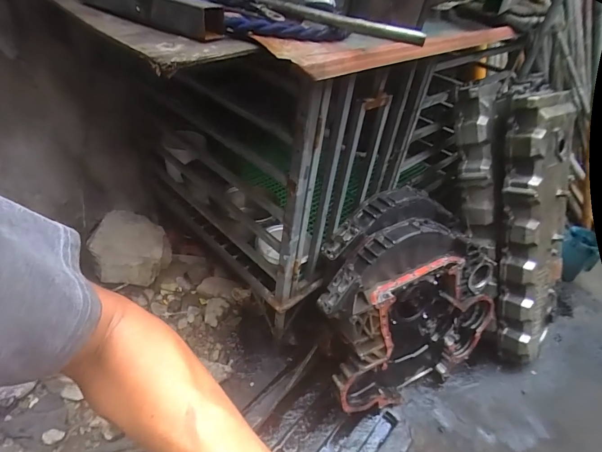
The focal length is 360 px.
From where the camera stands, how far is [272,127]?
3.164 ft

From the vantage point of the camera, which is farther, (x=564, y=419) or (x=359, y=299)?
(x=564, y=419)

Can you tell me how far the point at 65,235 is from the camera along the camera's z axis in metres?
0.279

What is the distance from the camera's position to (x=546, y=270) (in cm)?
133.0

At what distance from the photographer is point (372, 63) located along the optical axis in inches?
28.95

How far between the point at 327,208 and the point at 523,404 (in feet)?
3.636

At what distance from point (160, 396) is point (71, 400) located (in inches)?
46.83

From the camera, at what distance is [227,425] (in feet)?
0.899

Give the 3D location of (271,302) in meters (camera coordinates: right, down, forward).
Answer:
(-0.101, 0.265, 1.242)

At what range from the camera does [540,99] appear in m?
1.146

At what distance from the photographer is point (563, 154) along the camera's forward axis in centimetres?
124.1

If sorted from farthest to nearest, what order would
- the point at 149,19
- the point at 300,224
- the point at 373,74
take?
the point at 300,224
the point at 373,74
the point at 149,19

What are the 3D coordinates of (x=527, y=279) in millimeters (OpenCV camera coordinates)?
(832, 197, 1307)

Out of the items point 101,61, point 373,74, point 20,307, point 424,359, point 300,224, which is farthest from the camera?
point 424,359

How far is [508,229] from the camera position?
4.247ft

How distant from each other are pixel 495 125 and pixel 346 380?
1009 millimetres

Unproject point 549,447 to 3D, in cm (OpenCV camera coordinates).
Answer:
(87.7, 78.3, 126.0)

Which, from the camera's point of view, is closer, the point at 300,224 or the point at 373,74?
the point at 373,74

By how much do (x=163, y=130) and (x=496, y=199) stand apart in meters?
1.268

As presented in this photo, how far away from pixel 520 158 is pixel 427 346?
75.2cm

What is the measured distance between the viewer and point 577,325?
168.9cm

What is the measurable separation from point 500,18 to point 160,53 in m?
1.094
